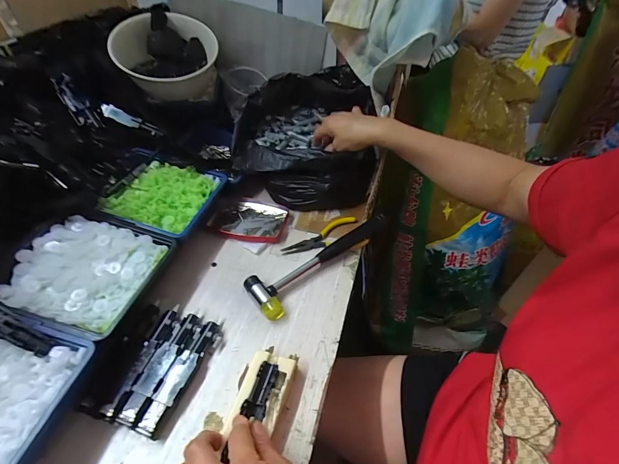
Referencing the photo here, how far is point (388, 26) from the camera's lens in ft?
1.473

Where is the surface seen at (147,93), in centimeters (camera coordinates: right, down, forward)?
(-27.5, -23.7, 53.0)

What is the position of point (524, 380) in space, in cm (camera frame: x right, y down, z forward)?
(16.0, 11.1, 23.2)

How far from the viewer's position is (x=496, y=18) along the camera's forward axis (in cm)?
82.8

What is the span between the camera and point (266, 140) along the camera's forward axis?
1.790 ft

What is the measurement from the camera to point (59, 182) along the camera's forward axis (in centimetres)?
39.0

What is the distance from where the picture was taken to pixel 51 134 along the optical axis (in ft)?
1.406

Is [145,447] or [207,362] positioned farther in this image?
[207,362]

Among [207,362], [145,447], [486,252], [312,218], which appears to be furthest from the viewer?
[486,252]

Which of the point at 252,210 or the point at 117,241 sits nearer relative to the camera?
the point at 117,241

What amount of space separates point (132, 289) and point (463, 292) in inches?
26.64

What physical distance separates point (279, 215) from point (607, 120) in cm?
183.2

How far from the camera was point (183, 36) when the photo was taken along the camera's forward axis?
0.570 meters

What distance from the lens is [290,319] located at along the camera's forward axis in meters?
0.389

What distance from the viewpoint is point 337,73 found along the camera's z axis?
1.857 feet

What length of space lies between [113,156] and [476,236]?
0.677 metres

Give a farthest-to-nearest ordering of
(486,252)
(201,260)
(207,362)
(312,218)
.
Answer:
(486,252) > (312,218) > (201,260) > (207,362)

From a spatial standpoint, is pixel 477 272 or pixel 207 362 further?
pixel 477 272

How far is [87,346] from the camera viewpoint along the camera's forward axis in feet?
0.985

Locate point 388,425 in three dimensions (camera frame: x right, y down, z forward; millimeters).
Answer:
(109, 267, 429)

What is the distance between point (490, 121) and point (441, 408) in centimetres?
43.7

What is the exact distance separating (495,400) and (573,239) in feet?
0.476

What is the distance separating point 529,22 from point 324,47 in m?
0.759
